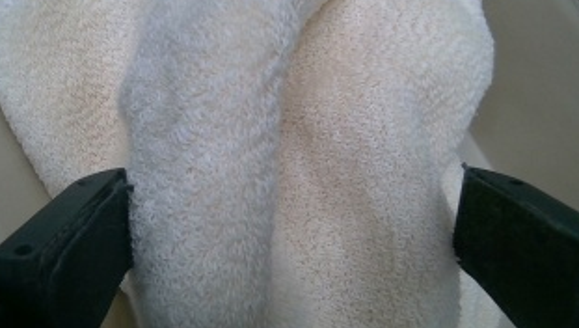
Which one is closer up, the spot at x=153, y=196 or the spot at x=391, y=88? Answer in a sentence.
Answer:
Weighing the spot at x=153, y=196 against the spot at x=391, y=88 for camera distance, the nearer is the spot at x=153, y=196.
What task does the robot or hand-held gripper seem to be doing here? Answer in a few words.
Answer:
Handling or picking up cloth
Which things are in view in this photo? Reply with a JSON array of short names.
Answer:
["cream towel", "left gripper finger", "right gripper finger", "plain beige-grey surface"]
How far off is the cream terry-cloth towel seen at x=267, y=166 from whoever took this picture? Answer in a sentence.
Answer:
The distance from the camera to the cream terry-cloth towel seen at x=267, y=166 comes out to 0.082 metres.
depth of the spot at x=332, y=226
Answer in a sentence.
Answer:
The picture puts the spot at x=332, y=226 at a depth of 0.113 metres.
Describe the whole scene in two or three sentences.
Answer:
A close-up view shows a fluffy, off-white cloth with soft folds filling most of the frame. Two dark gripper fingers reach in from the lower left and right, on either side of the cloth. Behind it is a plain beige-grey surface.
